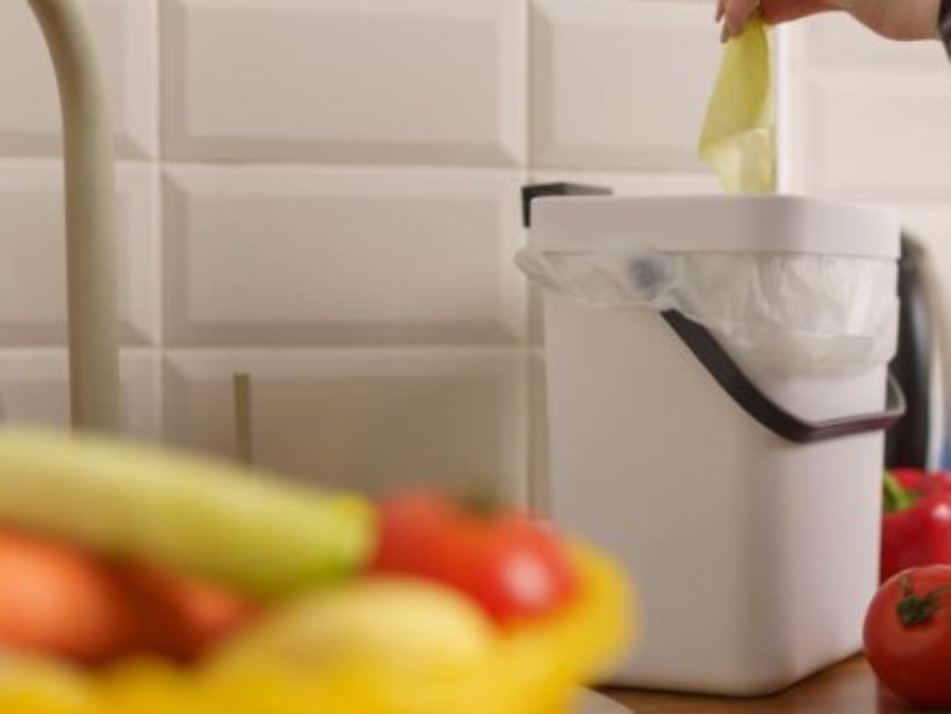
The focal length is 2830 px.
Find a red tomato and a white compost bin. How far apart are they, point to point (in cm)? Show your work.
Red tomato: pixel (475, 556), depth ≈ 86.1 cm
White compost bin: pixel (719, 421), depth ≈ 136.2 cm
Gap in the image plane ≈ 5.4 cm
Depth gap = 136.2 - 86.1 = 50.1 cm
Straight-line distance = √(gap in the image plane² + depth gap²) = √(5.4² + 50.1²) = 50.4 cm
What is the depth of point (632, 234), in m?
1.369
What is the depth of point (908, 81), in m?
1.916
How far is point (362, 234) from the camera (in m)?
1.586
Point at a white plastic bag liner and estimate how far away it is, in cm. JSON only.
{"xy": [747, 299], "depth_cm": 135.5}
